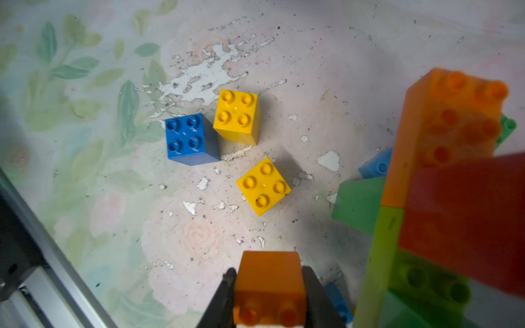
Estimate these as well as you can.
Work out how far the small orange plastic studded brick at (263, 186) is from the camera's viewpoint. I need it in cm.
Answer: 14.3
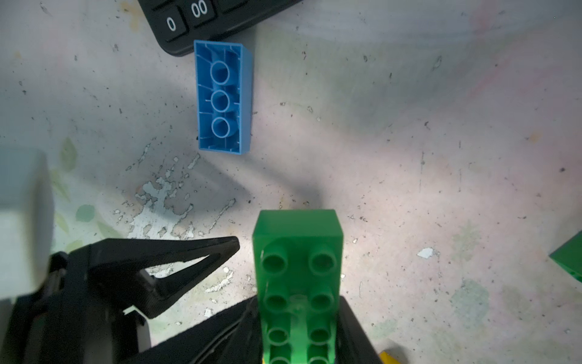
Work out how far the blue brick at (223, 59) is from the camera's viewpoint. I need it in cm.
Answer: 13.8
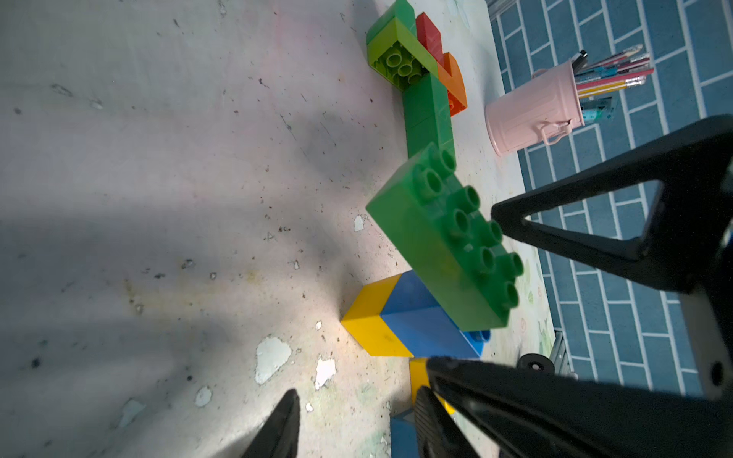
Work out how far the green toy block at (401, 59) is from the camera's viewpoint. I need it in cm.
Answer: 22.2
